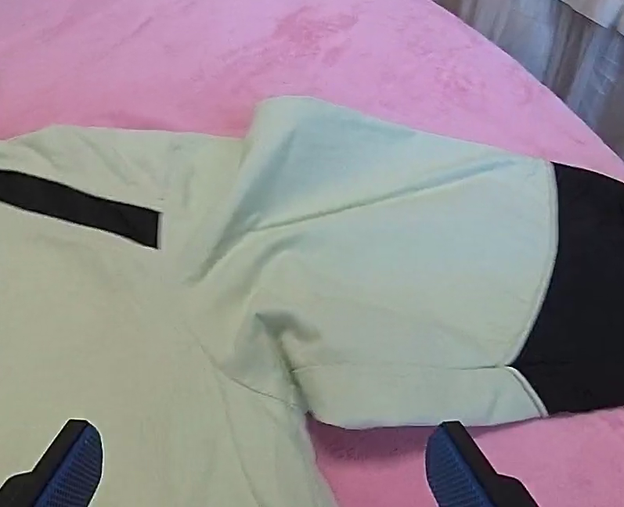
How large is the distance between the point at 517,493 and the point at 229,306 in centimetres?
17.0

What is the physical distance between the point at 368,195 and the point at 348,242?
0.04 m

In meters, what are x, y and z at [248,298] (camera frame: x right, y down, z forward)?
(-0.030, 0.021, 0.227)

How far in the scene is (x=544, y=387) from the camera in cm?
22.0

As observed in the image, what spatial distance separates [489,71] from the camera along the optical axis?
0.44 m

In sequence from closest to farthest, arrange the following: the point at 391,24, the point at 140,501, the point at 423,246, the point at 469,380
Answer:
the point at 140,501, the point at 469,380, the point at 423,246, the point at 391,24

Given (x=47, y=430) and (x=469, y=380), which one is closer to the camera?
(x=47, y=430)

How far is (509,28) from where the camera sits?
0.92 m

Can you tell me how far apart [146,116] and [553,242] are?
309 millimetres

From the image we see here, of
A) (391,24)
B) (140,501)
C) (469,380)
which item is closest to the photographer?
(140,501)

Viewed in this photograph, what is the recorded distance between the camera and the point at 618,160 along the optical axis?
383 millimetres

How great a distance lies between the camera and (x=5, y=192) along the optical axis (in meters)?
0.28

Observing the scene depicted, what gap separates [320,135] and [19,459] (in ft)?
0.79

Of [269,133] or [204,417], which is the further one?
[269,133]

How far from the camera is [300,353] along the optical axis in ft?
0.68

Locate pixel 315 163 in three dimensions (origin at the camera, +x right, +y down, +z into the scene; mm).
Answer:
(2, -53, 280)

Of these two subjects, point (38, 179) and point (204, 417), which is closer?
point (204, 417)

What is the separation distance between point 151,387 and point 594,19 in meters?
0.98

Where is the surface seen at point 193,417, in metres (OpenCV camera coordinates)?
(-0.050, 0.071, 0.194)

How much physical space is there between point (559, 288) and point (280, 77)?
27.5 centimetres

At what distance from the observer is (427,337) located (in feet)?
0.73

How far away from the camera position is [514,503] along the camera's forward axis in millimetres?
74

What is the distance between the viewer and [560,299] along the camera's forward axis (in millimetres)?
258
